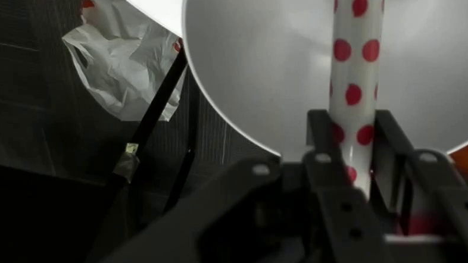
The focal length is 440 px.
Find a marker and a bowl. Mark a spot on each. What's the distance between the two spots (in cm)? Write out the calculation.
Marker: pixel (356, 30), depth ≈ 15.1 cm
Bowl: pixel (242, 24), depth ≈ 25.1 cm
Offset across the image ≈ 4.9 cm
Depth offset = 25.1 - 15.1 = 10.0 cm
Distance = √(offset across the image² + depth offset²) = √(4.9² + 10.0²) = 11.1 cm
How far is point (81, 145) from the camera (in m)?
1.607
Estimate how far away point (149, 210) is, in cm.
177.6
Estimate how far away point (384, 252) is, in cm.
8.1
